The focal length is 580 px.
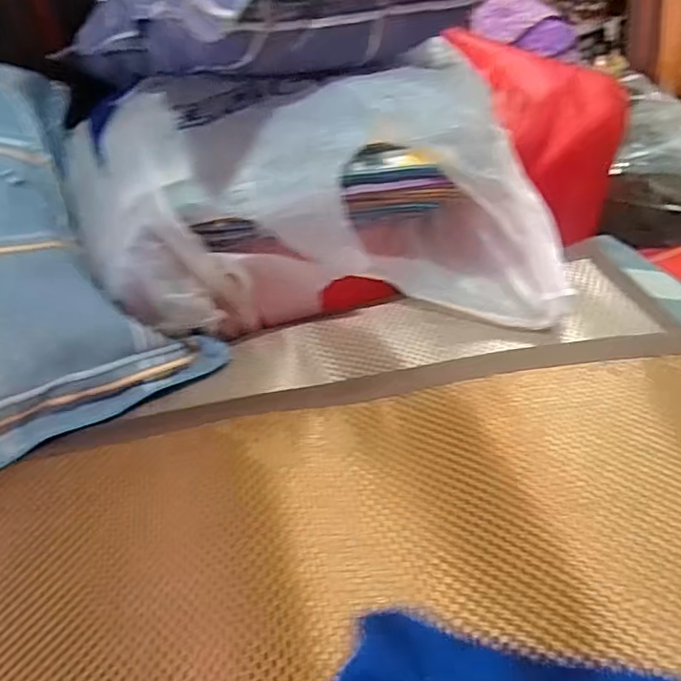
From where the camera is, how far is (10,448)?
1.824ft

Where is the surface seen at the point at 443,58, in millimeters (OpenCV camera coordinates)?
(113, -310, 649)

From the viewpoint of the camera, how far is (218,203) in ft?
1.796

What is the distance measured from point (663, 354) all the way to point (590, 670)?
0.313 metres

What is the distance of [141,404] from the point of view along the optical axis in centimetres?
59.9

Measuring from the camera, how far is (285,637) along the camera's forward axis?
39.1 cm

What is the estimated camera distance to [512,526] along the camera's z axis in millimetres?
437

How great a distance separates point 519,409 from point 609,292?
0.219 metres

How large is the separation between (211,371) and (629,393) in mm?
412

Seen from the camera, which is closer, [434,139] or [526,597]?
[526,597]

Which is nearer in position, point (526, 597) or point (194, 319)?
point (526, 597)

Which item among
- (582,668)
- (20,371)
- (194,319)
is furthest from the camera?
(194,319)

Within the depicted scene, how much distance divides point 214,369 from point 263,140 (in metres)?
0.237

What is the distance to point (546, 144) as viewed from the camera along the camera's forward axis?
71.8 centimetres

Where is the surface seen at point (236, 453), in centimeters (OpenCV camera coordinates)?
(-9.3, 10.1, 51.9)

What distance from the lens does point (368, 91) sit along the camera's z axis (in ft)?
1.898

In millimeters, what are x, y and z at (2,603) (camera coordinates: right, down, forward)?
(-269, 209, 465)

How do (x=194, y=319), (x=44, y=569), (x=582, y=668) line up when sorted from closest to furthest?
(x=582, y=668) → (x=44, y=569) → (x=194, y=319)

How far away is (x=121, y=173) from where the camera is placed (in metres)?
0.578

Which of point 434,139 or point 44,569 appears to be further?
point 434,139

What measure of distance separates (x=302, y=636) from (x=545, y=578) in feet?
0.572

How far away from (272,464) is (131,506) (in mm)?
126

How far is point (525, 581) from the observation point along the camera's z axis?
0.412 metres
